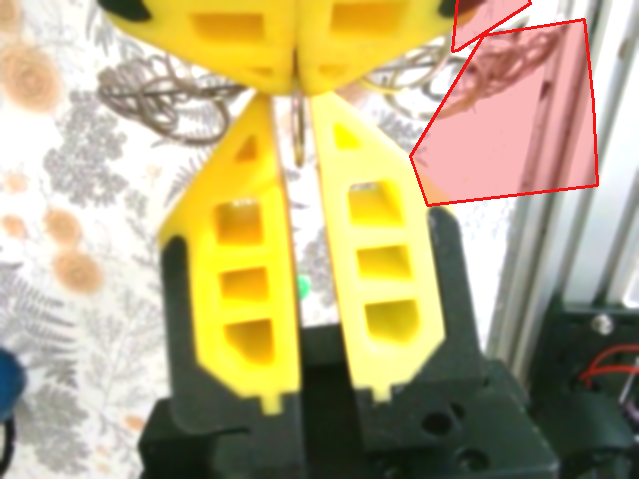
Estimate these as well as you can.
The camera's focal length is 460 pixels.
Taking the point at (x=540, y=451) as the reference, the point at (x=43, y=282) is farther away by 26.8 cm.
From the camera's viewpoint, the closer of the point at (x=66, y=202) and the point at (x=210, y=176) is the point at (x=210, y=176).
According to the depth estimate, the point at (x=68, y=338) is 39.2 cm from the camera.
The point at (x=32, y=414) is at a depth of 44.8 cm.
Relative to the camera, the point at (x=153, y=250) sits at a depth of 34.1 cm.
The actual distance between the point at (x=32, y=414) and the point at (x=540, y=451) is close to 50.3 cm.
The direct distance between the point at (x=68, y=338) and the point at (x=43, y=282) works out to 5.9 cm.
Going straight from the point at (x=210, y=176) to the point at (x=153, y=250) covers 26.9 cm.
